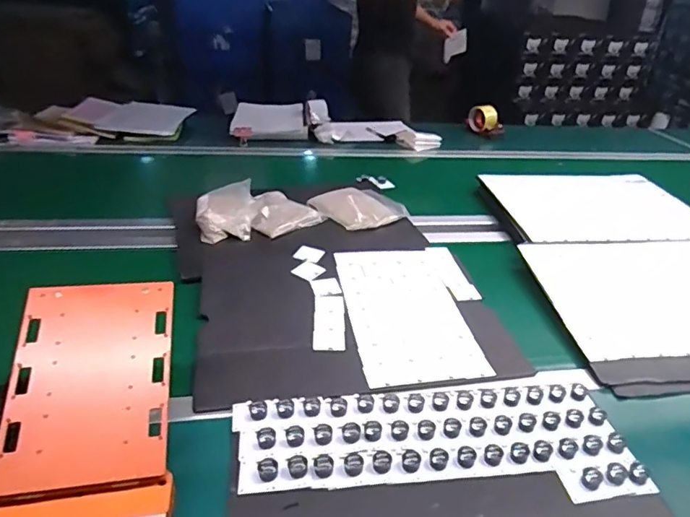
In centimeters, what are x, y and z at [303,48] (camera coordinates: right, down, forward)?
(-19.0, -97.8, 248.6)

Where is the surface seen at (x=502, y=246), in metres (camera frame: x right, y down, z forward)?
(0.327, -0.025, 1.085)

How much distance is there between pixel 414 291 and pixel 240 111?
1.03 m

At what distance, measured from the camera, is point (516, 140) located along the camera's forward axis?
5.699 ft

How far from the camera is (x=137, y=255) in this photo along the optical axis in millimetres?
1043

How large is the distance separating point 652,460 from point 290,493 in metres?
0.45

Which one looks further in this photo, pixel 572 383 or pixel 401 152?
pixel 401 152

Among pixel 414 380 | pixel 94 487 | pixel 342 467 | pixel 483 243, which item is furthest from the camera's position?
pixel 483 243

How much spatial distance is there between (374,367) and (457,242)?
0.44 metres

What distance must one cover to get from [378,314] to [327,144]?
83.9 centimetres

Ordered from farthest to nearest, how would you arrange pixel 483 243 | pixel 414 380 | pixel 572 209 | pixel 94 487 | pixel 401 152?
pixel 401 152 > pixel 572 209 > pixel 483 243 > pixel 414 380 > pixel 94 487

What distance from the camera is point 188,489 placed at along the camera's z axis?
0.59 m

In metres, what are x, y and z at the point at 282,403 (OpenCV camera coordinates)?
(-0.080, 0.186, 0.683)

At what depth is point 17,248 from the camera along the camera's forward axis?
39.63 inches

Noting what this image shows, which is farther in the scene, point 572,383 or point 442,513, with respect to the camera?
point 572,383

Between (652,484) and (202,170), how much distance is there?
1278 millimetres

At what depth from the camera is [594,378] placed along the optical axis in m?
0.77

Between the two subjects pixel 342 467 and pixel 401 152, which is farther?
pixel 401 152

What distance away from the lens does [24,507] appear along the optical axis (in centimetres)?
53.3

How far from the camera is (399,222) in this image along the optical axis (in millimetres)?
1143

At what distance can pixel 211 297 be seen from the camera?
0.89 metres

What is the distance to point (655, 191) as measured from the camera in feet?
4.21

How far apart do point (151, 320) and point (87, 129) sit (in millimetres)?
1071
